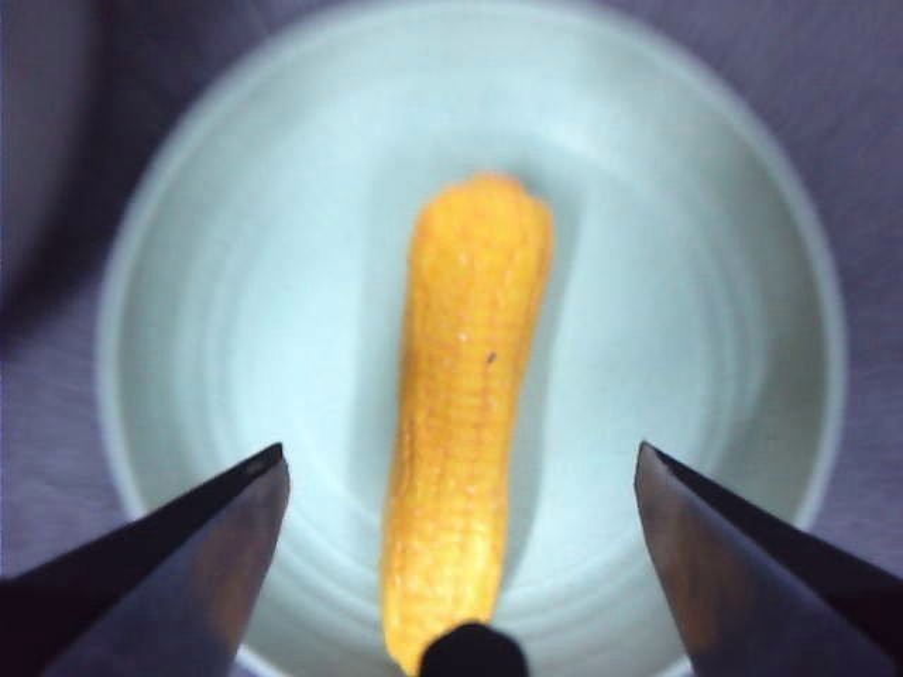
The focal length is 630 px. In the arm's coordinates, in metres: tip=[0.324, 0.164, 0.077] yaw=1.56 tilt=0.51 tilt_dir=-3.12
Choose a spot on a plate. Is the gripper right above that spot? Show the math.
Plate: pixel (692, 337)
Spot straight below the gripper: (463, 453)
Gap right in the picture ≈ 0.070 m
Gap up in the picture ≈ 0.035 m
Picture right, in the arm's axes = (cos(yaw), sin(yaw)) = (cos(1.56), sin(1.56)) = (0.011, 1.000)
Picture up, in the arm's axes = (-sin(yaw), cos(yaw)) = (-1.000, 0.011)
Move = gap right × picture right + gap up × picture up = 0.070 × (0.011, 1.000) + 0.035 × (-1.000, 0.011) = (-0.034, 0.070) m
New position = tip + move = (0.324, 0.164) + (-0.034, 0.070) = (0.290, 0.234) m
Distance to move = √((-0.034)² + 0.070²) = 0.078 m
Lined up (within 0.02 m)? 0.078 ≥ 0.02, so no
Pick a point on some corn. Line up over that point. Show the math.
Corn: pixel (481, 246)
Spot straight below the gripper: (463, 453)
Gap right in the picture ≈ 0.003 m
Gap up in the picture ≈ 0.053 m
Picture right, in the arm's axes = (cos(yaw), sin(yaw)) = (cos(1.56), sin(1.56)) = (0.011, 1.000)
Picture up, in the arm's axes = (-sin(yaw), cos(yaw)) = (-1.000, 0.011)
Move = gap right × picture right + gap up × picture up = 0.003 × (0.011, 1.000) + 0.053 × (-1.000, 0.011) = (-0.053, 0.004) m
New position = tip + move = (0.324, 0.164) + (-0.053, 0.004) = (0.271, 0.168) m
Distance to move = √((-0.053)² + 0.004²) = 0.053 m
Lined up to begin with (within 0.02 m)? 0.053 ≥ 0.02, so no
